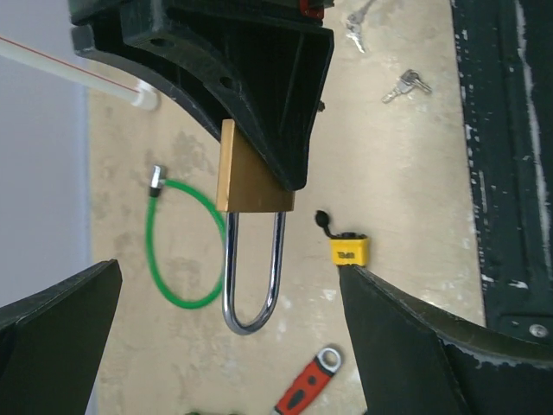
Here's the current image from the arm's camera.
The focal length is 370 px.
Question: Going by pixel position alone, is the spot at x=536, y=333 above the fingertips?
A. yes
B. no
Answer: B.

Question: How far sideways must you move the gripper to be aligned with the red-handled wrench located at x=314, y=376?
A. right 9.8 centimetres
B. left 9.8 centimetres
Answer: A.

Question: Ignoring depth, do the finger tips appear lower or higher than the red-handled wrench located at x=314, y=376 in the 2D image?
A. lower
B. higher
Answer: B.

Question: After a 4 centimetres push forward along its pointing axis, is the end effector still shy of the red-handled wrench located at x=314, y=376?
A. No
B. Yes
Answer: B.

